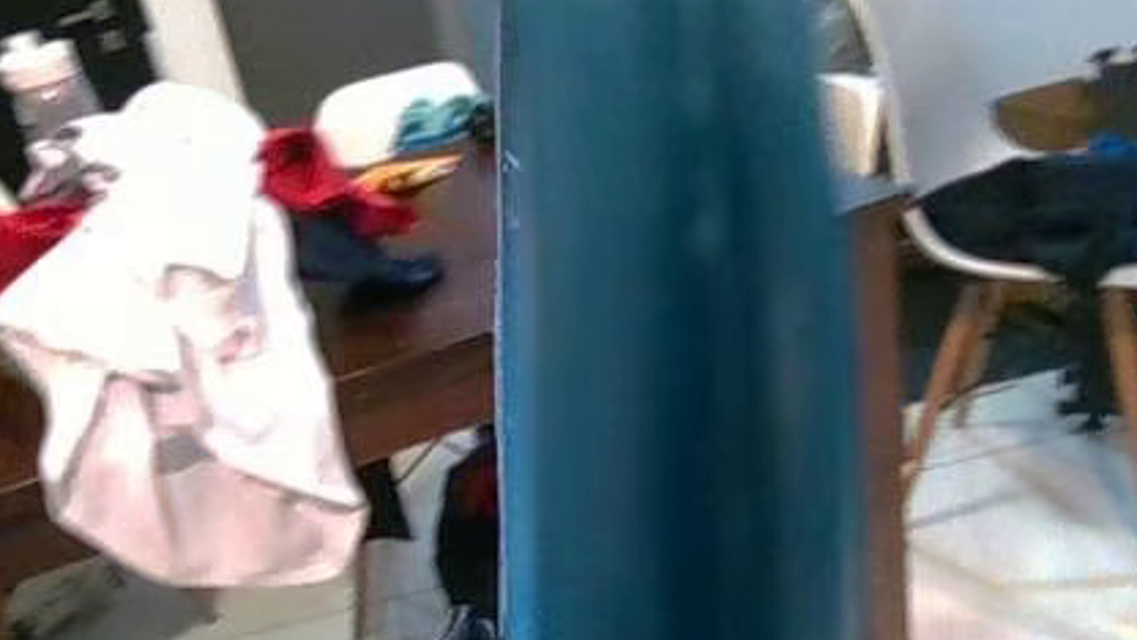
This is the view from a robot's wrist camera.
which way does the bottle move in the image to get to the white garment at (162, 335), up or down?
down
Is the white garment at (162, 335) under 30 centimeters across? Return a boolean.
True
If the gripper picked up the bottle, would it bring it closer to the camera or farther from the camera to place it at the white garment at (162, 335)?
closer
